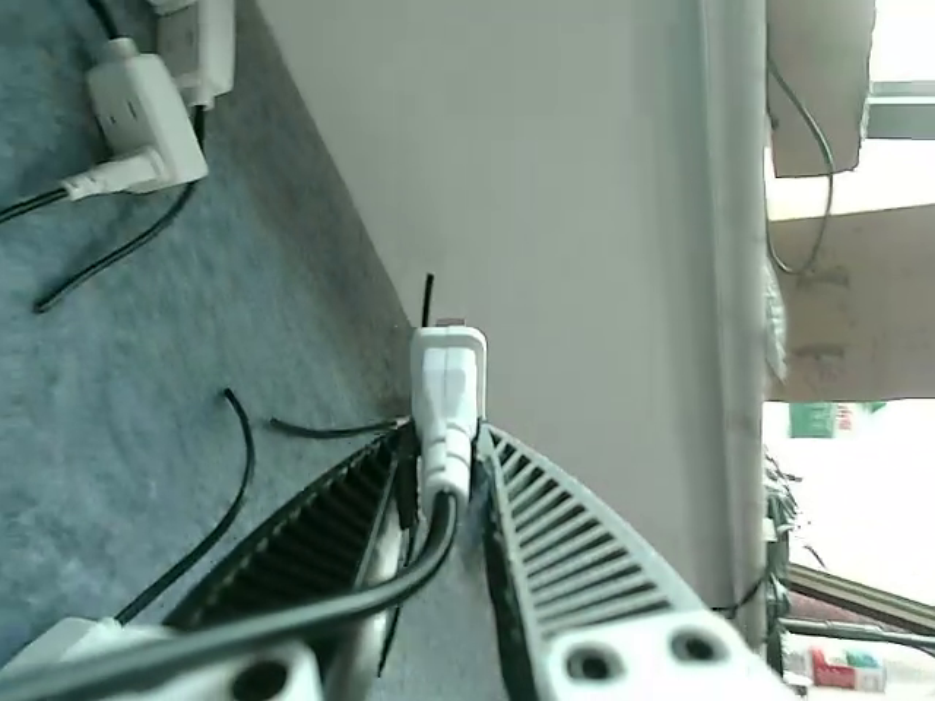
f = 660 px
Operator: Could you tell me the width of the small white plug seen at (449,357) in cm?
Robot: about 1.3 centimeters
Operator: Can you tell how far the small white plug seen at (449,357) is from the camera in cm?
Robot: about 13.7 centimeters
